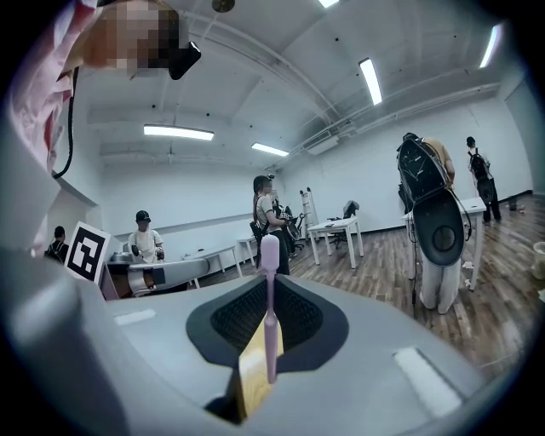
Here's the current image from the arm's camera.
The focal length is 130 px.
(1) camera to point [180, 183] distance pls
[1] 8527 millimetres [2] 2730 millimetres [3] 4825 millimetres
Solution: 2
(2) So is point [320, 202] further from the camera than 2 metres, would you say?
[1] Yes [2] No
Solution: 1
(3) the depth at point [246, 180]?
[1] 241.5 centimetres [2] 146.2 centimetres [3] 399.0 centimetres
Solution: 3
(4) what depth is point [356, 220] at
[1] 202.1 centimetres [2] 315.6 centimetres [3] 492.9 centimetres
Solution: 1
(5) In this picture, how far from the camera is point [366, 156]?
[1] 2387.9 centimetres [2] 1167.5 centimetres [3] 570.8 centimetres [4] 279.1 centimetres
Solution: 4
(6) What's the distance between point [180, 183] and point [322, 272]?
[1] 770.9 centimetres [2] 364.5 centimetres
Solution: 2
